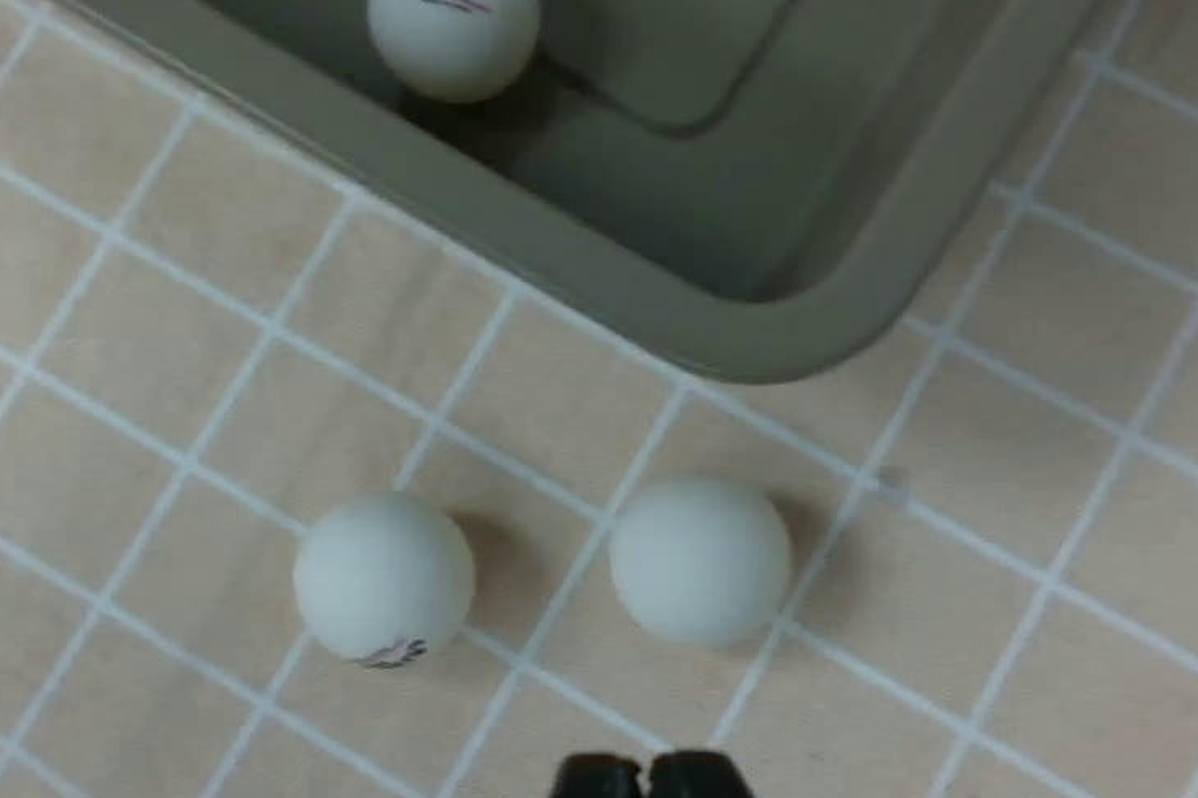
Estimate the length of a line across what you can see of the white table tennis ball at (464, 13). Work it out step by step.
Actual span ≈ 4.0 cm
Opposite edges: (368, 13), (539, 13)
Span in the image = 539 − 368 = 171 px
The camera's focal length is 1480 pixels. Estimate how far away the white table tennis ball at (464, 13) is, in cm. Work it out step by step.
Depth = focal length × actual span ÷ span in the image = 1480 × 4.0 ÷ 171 = 34.6 cm
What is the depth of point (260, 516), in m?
0.359
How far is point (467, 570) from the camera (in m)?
0.330
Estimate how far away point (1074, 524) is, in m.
0.344
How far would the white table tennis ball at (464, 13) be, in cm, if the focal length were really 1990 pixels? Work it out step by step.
Depth = focal length × actual span ÷ span in the image = 1990 × 4.0 ÷ 171 = 46.5 cm
